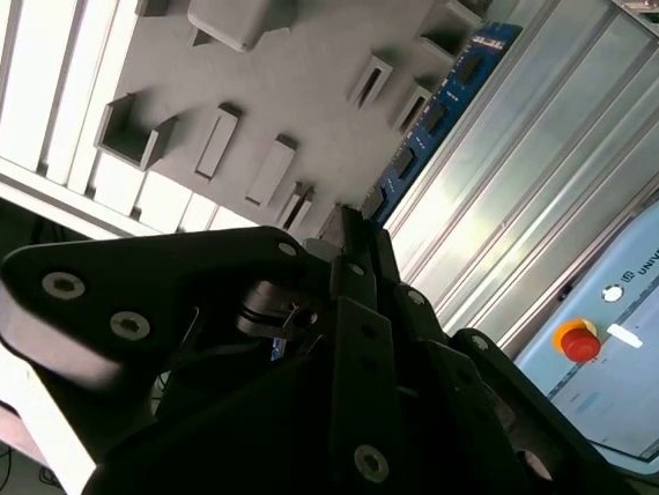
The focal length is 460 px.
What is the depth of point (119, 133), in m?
0.338
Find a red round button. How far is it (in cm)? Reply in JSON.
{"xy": [579, 344], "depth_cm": 38.1}
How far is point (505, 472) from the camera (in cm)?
7.5
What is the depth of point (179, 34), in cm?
31.2
